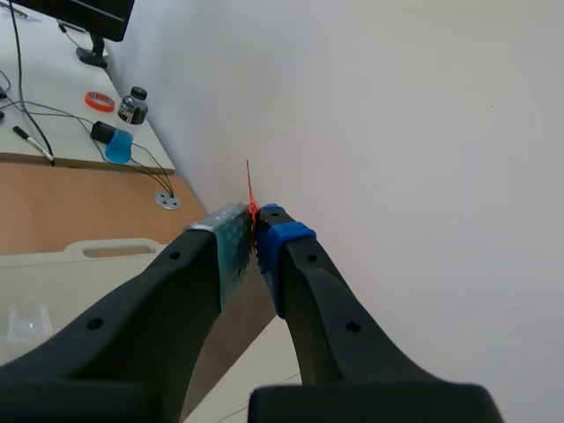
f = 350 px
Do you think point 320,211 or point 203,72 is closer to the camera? point 320,211
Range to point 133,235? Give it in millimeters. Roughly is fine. 835 millimeters
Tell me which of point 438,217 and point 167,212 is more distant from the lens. point 167,212
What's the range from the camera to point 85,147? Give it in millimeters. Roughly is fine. 960 millimeters
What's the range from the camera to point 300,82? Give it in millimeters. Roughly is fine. 778 millimeters
